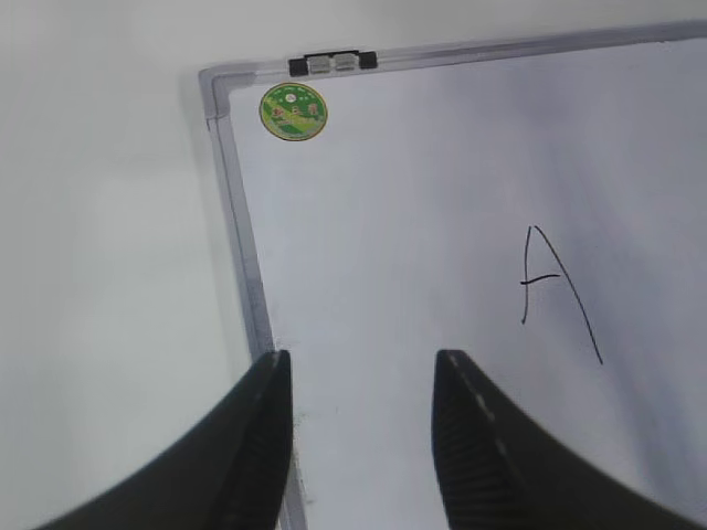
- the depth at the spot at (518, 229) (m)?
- Approximately 0.444m.
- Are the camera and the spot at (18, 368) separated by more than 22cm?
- Yes.
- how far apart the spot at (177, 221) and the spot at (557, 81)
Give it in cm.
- Approximately 36.4cm.
